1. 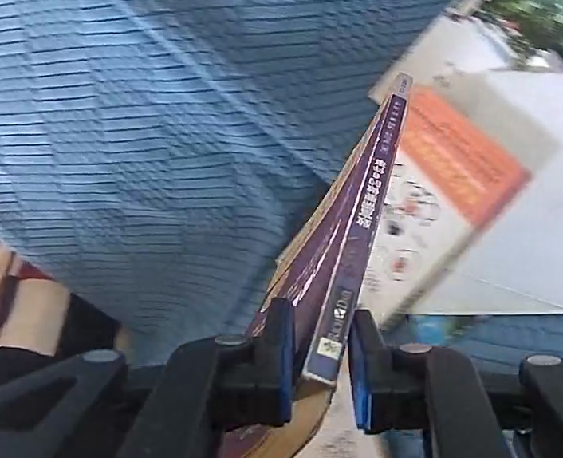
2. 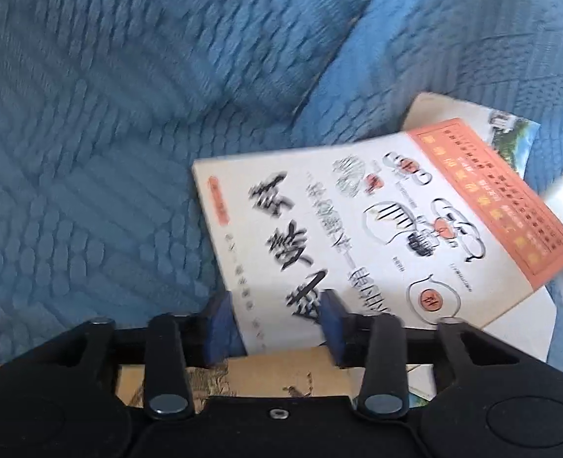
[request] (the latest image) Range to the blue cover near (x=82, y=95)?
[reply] 0.191 metres from the camera.
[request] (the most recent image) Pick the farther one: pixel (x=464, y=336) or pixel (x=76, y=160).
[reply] Pixel (x=76, y=160) is the more distant one.
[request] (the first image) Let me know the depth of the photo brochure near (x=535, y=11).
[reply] Somewhere near 0.402 metres.
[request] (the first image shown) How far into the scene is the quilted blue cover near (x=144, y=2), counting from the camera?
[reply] 0.420 metres from the camera.
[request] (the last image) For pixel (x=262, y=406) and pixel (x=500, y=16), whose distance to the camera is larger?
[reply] Pixel (x=500, y=16) sits farther back.
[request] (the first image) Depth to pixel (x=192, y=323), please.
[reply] The depth is 0.604 metres.
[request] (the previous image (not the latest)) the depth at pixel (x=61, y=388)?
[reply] 0.084 metres.
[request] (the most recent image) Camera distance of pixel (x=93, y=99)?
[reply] I'd estimate 0.194 metres.
